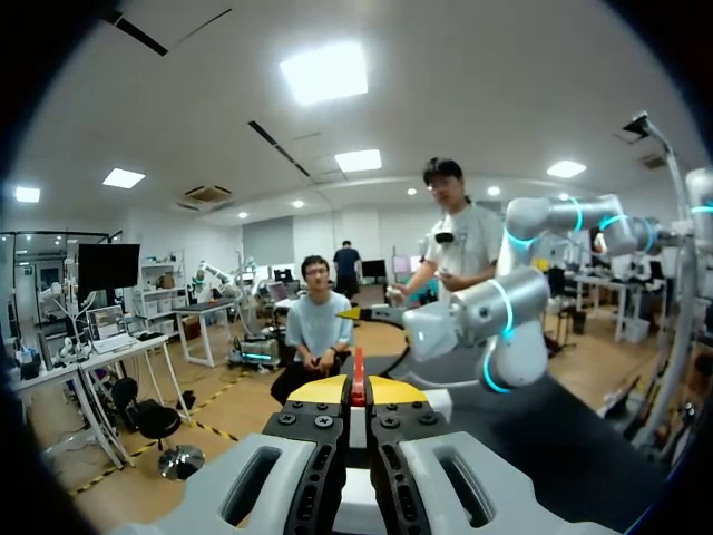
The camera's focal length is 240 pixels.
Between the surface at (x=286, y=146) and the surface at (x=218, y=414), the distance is 291.5 centimetres.
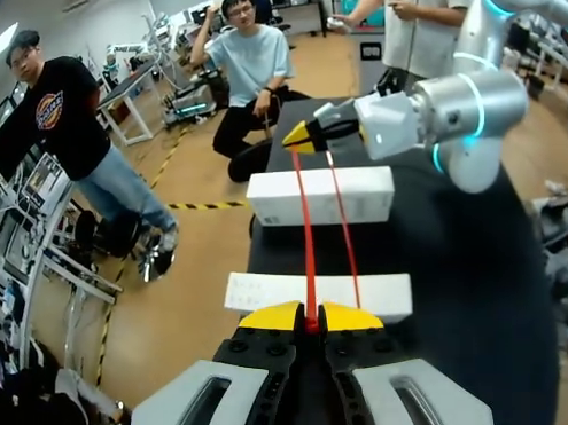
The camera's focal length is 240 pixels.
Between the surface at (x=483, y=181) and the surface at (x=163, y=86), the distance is 489.2 centimetres.
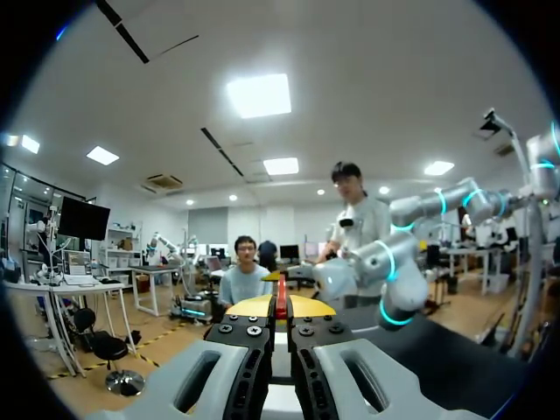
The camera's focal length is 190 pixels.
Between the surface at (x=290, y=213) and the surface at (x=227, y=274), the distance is 391.5 centimetres.
